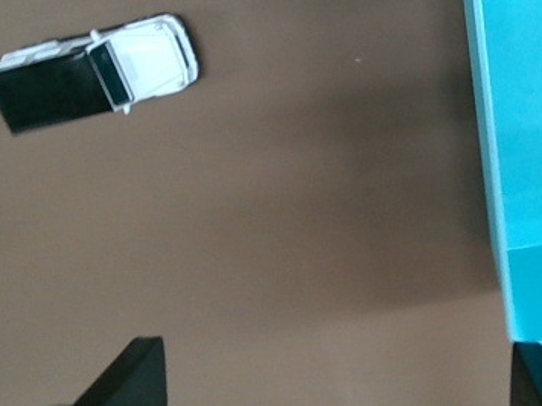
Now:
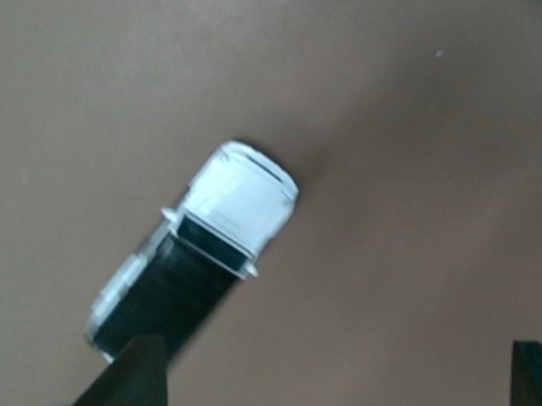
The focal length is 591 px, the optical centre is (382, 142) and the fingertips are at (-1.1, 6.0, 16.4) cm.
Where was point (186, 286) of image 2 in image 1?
[74, 89]
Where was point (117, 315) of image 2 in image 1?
[15, 74]
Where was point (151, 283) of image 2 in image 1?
[51, 69]
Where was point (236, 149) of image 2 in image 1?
[172, 25]
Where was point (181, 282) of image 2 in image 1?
[72, 84]
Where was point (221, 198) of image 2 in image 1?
[138, 50]
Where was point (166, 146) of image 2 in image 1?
out of view
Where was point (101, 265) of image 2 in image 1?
[29, 30]
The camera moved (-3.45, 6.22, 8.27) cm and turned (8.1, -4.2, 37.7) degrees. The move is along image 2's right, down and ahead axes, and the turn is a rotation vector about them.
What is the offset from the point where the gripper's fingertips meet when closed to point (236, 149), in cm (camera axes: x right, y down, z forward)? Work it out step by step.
In image 1: (172, 25)
Lens distortion: small
Corrected for the turn = (172, 25) rotated by (-8.1, 4.2, -37.7) degrees = (217, 240)
Disparity in y = 240 - 149 = 91 px
Pixels from centre = 240 - 142 = 98 px
Depth = (focal length · move down - pixels from centre · move ahead) / disparity = (591 · 6.22 - 98 · 8.27) / 91 = (3676.02 - 810.46) / 91 = 2865.56 / 91 = 31.5 cm
Right of the camera = (x - centre x) · depth / focal length = (236 - 382) · 31.5 / 591 = -7.8 cm
Down from the camera = (y - centre y) · depth / focal length = (149 - 142) · 31.5 / 591 = 0.4 cm
Offset = (right, down, depth) - fingertips = (-7.8, 0.4, 31.5) - (-1.1, 6.0, 16.4) = (-6.7, -5.6, 15.1) cm
Between the fingers? no
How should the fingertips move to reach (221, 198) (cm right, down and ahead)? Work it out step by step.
In image 1: (138, 50)
Lens distortion: small
Corrected for the turn = (138, 50) rotated by (-8.1, 4.2, -37.7) degrees = (204, 280)
Disparity in y = 280 - 198 = 82 px
Pixels from centre = 280 - 142 = 138 px
Depth = (focal length · move down - pixels from centre · move ahead) / disparity = (591 · 6.22 - 138 · 8.27) / 82 = (3676.02 - 1141.26) / 82 = 2534.76 / 82 = 30.9 cm
Right of the camera = (x - centre x) · depth / focal length = (221 - 382) · 30.9 / 591 = -8.4 cm
Down from the camera = (y - centre y) · depth / focal length = (198 - 142) · 30.9 / 591 = 2.9 cm
Offset = (right, down, depth) - fingertips = (-8.4, 2.9, 30.9) - (-1.1, 6.0, 16.4) = (-7.3, -3.1, 14.5) cm
Between the fingers? no
